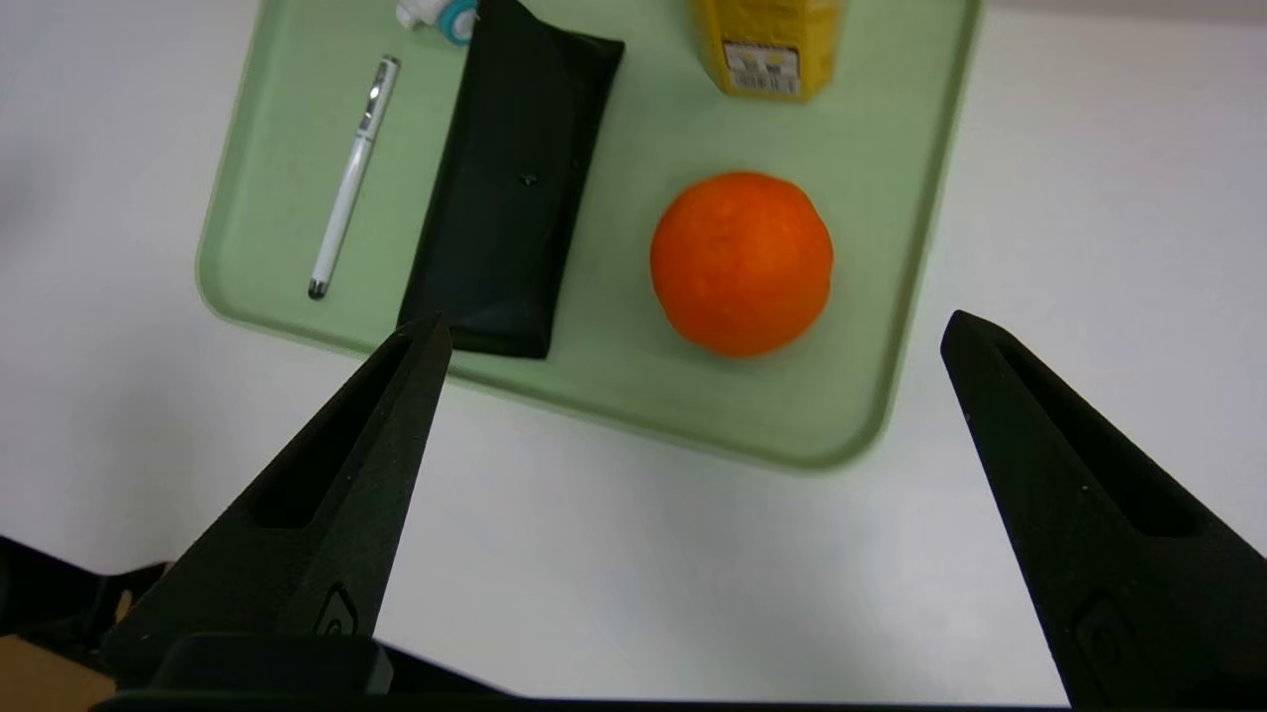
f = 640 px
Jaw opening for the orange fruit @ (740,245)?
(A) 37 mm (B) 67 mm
B
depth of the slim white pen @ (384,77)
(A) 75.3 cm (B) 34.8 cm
B
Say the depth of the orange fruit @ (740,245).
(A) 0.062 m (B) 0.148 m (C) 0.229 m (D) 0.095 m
C
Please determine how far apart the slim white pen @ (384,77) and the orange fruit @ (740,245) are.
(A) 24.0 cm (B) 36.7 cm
A
